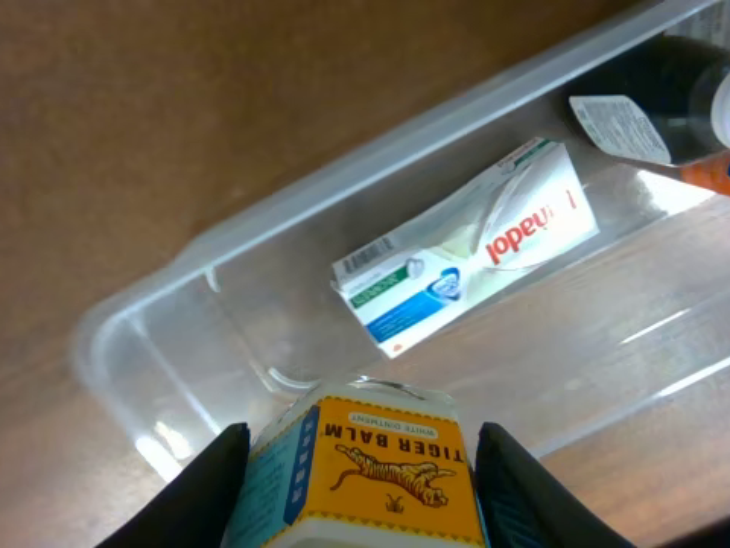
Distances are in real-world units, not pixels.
Q: How long would a straight line from the spot at (x=230, y=180) to the spot at (x=580, y=487) be?
A: 30 cm
Q: Let me know the depth of the spot at (x=377, y=236).
A: 26 cm
Q: depth from camera for the spot at (x=371, y=258)
A: 24 cm
Q: Which is nearer in depth, the spot at (x=230, y=180) or the spot at (x=213, y=407)?
A: the spot at (x=230, y=180)
